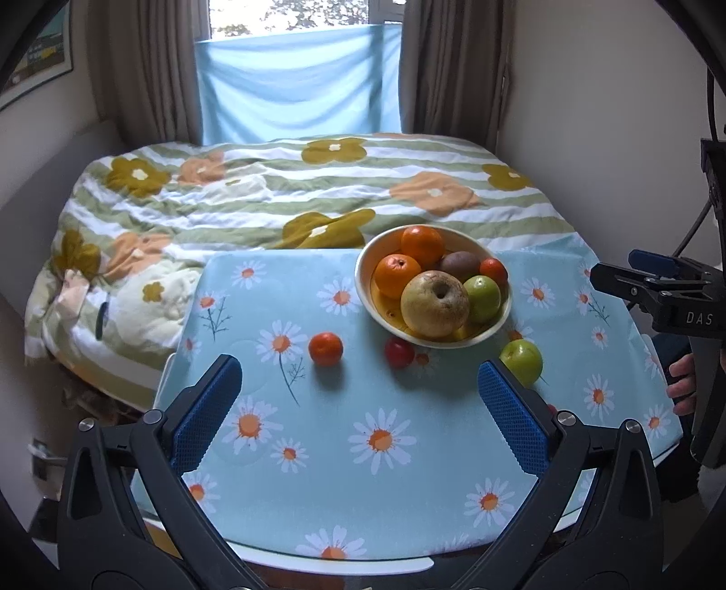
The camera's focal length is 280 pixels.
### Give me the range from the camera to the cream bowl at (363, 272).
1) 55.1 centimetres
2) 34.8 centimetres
2) 34.8 centimetres

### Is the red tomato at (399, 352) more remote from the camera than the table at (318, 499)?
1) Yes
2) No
1) Yes

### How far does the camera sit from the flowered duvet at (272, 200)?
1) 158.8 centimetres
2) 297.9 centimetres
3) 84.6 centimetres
3) 84.6 centimetres

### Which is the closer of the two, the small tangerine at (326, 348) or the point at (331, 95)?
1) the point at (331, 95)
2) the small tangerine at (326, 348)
2) the small tangerine at (326, 348)

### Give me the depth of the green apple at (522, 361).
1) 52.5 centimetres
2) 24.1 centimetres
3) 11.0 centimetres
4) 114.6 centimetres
2) 24.1 centimetres

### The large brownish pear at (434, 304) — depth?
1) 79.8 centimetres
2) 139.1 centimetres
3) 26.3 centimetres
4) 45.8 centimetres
3) 26.3 centimetres

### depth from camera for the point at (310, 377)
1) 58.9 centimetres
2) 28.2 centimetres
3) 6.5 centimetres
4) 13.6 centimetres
2) 28.2 centimetres

